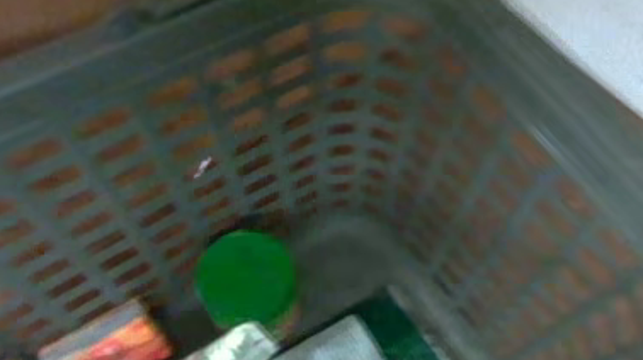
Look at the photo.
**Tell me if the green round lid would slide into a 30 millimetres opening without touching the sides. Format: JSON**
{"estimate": false}

